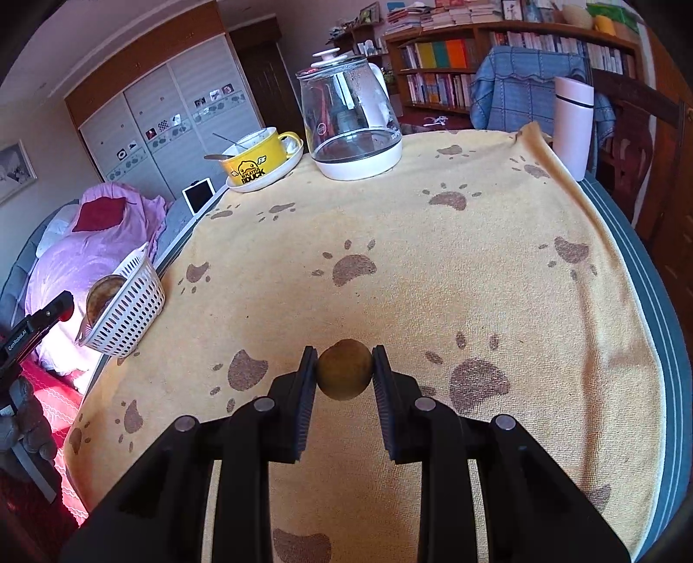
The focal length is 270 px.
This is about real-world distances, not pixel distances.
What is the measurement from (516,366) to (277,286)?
0.758ft

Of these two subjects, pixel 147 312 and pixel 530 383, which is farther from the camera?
pixel 147 312

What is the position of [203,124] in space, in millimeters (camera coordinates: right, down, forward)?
(-1826, -2092, 2638)

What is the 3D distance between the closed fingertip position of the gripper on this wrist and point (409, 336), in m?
0.08

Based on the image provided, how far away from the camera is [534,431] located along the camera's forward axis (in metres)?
0.12

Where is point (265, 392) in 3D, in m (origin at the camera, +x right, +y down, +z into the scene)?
(-0.064, 0.086, 0.196)

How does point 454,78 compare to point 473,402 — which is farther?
point 454,78

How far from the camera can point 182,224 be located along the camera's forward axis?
4.777 feet

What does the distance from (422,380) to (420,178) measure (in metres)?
0.27

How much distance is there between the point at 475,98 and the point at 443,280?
1128mm

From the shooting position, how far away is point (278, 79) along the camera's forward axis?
13.136ft

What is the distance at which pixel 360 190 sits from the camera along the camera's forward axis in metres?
0.35

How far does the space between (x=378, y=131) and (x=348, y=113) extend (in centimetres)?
5.1

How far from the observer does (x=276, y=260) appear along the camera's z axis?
30.0cm

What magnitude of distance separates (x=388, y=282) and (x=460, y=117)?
145.4 cm

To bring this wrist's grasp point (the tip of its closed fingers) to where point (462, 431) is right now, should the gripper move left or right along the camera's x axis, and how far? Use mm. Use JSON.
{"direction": "right", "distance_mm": 33}

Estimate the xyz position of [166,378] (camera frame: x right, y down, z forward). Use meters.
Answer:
(-0.192, 0.101, 0.227)

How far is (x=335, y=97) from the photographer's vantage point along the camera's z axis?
0.31 m

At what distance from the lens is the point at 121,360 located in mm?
259

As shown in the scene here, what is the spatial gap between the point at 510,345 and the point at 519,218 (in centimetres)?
15.5

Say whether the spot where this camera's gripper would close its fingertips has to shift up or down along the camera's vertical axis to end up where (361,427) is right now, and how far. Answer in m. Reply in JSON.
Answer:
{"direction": "down", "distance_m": 0.059}

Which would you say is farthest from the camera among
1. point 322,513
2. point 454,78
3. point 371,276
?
point 454,78

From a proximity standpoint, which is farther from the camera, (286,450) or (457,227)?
(457,227)

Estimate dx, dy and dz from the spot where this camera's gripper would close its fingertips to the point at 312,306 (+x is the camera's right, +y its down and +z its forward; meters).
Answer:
(-0.030, -0.017, 0.113)

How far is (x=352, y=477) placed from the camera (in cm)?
13.8

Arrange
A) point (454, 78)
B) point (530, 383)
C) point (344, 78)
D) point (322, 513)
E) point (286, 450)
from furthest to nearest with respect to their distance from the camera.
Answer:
point (454, 78)
point (344, 78)
point (530, 383)
point (322, 513)
point (286, 450)

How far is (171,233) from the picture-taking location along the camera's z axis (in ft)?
4.72
